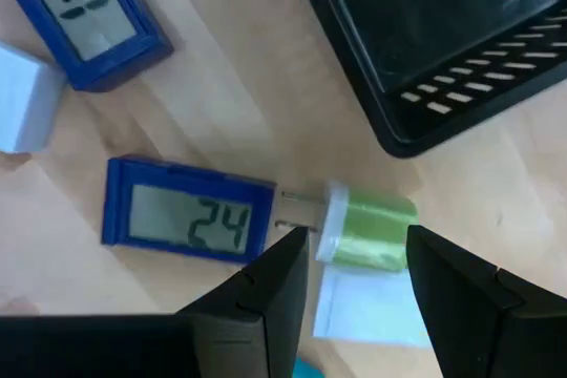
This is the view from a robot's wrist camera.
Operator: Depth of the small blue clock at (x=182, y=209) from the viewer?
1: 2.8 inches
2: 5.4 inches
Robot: 2
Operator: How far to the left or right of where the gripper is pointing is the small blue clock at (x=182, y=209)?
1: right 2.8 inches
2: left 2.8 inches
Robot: 2
